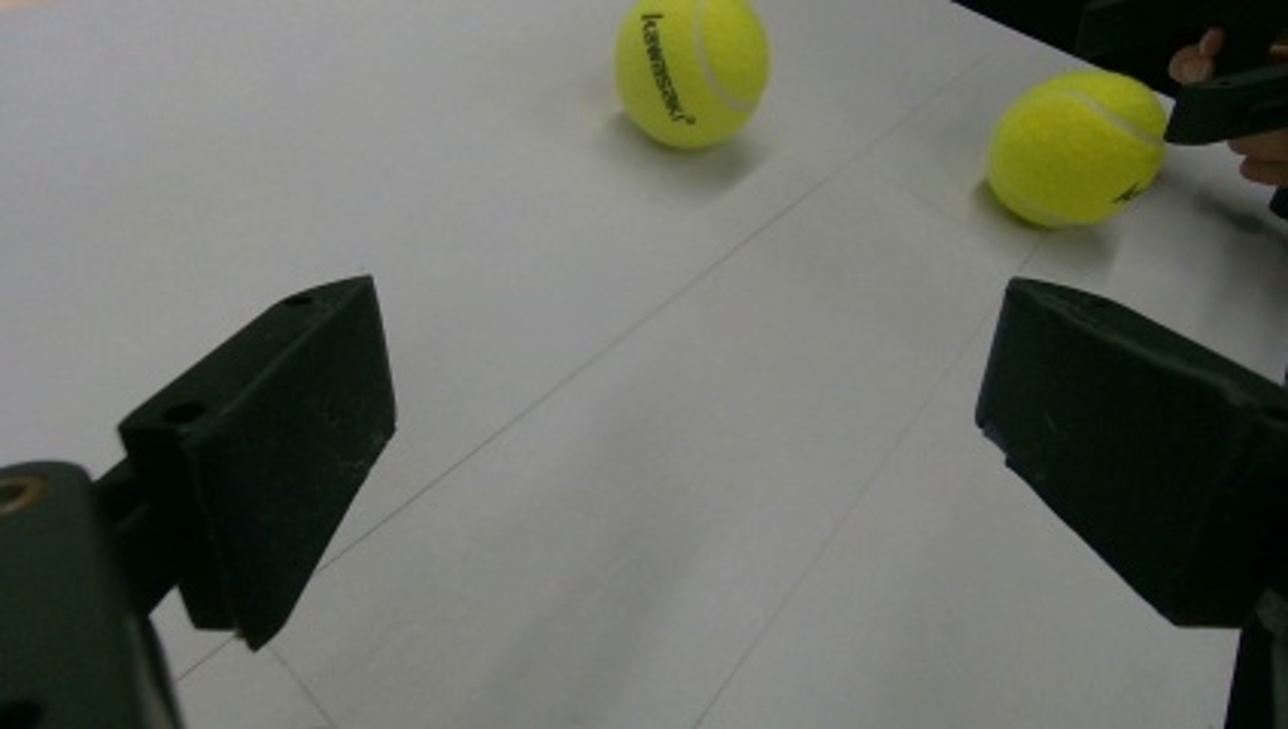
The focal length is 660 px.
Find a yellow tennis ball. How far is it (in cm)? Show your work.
Pixel: (691, 41)
Edge pixels: (618, 74), (767, 74)
Span in the image = 767 - 618 = 149 px
True span ~ 6.1 cm
Distance = focal length * true span / span in the image = 660 * 6.1 / 149 = 27.0 cm
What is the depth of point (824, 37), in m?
0.401
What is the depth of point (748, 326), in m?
0.237
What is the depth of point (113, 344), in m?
0.185
